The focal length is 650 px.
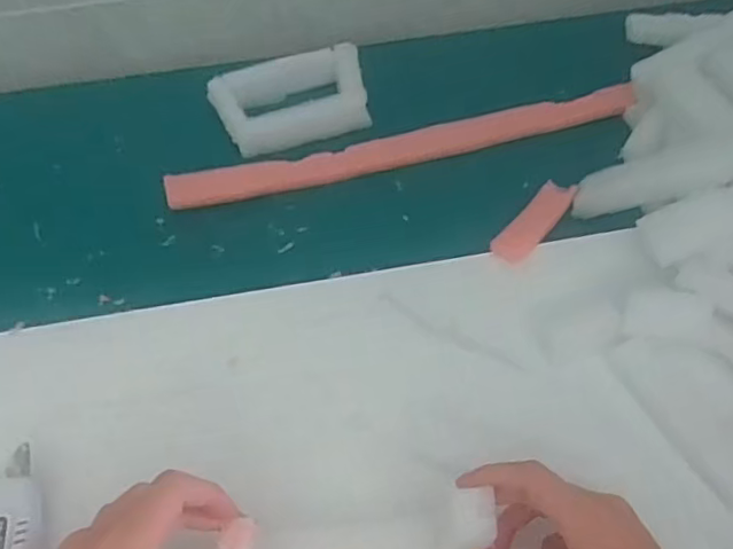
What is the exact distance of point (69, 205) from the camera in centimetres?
55.4

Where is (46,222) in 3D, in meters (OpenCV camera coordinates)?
(-0.249, -0.035, 0.544)

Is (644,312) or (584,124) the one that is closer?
(644,312)

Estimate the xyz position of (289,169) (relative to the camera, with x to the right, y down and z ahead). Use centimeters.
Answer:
(-6.0, -8.0, 55.5)

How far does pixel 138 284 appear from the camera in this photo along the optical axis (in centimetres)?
50.8

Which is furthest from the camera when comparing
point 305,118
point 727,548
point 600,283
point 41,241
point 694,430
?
point 305,118

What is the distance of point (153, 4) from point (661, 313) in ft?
1.621

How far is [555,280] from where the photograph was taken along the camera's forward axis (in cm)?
46.7

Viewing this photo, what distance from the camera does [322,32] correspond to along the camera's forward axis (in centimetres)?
69.7

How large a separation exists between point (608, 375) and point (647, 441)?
5.0 cm

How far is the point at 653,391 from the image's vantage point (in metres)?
0.413

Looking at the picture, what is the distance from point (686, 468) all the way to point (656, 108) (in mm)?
295

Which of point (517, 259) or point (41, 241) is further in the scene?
point (41, 241)

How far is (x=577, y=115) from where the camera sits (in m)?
0.574

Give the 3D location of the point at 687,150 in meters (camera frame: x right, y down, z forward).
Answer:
(0.240, -0.089, 0.493)

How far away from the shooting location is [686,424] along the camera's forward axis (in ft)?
1.313

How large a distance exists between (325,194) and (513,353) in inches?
8.12

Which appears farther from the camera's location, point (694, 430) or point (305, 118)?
point (305, 118)

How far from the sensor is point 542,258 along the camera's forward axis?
18.88 inches

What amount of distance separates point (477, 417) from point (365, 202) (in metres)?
0.211

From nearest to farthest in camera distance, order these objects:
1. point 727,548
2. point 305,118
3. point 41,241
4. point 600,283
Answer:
point 727,548
point 600,283
point 41,241
point 305,118

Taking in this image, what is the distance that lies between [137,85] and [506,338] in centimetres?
39.4

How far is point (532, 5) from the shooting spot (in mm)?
721
